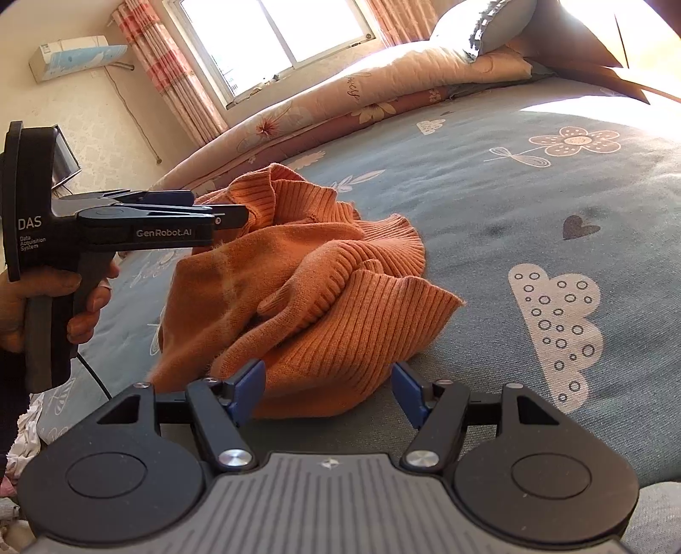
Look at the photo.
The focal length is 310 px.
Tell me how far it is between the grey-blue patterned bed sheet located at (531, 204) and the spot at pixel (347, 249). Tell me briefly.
They're about 0.214 m apart.
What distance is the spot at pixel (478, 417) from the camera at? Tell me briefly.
It's roughly 0.084 m from the lens.
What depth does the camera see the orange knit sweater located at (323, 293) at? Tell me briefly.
Depth: 0.211 m.
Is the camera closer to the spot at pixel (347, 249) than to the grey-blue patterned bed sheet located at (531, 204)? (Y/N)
Y
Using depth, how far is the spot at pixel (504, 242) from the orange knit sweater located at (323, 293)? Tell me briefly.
0.180 m or so.
